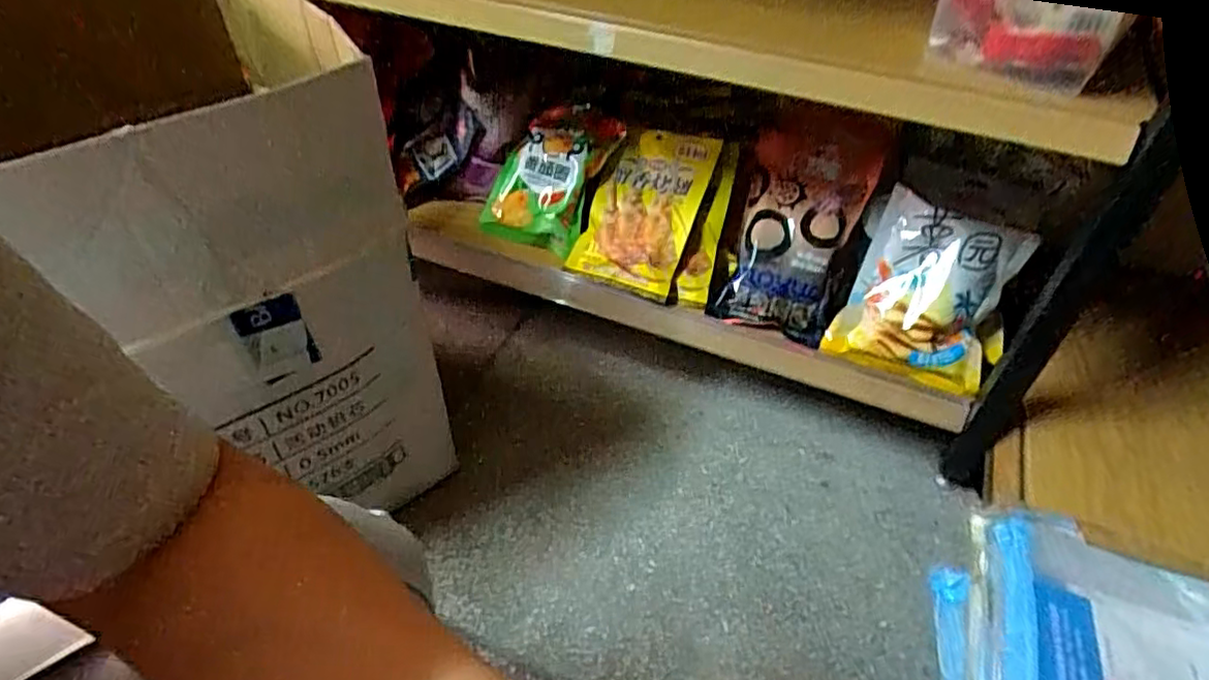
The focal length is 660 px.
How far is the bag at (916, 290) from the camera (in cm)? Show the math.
Opposite edges: (961, 214), (895, 374)
Actual span ~ 19.7 cm
Span in pixels = sqrt((961 - 895)**2 + (374 - 214)**2) = 173 px
Depth = focal length * actual span / span in pixels = 660 * 19.7 / 173 = 75.2 cm
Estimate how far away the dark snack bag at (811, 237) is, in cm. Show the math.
Opposite edges: (836, 107), (769, 329)
Actual span ~ 29.0 cm
Span in pixels = sqrt((836 - 769)**2 + (329 - 107)**2) = 232 px
Depth = focal length * actual span / span in pixels = 660 * 29.0 / 232 = 82.5 cm
